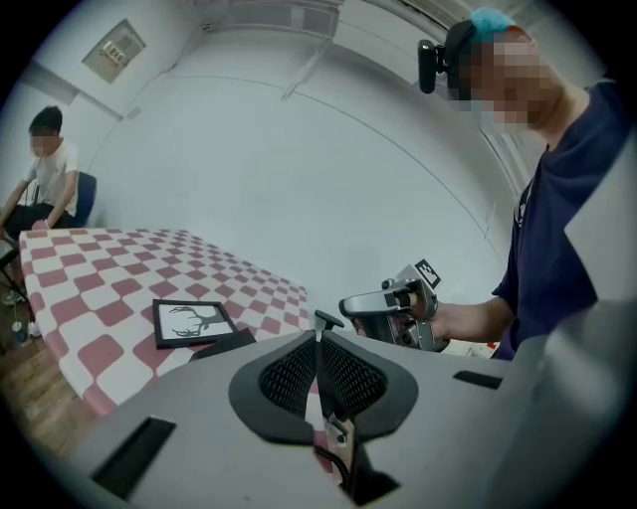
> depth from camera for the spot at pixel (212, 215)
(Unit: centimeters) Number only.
90.1
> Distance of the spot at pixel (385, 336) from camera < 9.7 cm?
no
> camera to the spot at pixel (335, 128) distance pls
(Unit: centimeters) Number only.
91.2
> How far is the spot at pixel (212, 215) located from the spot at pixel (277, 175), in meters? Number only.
0.525
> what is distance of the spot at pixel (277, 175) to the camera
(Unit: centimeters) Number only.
92.0
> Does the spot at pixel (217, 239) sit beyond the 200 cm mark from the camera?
no
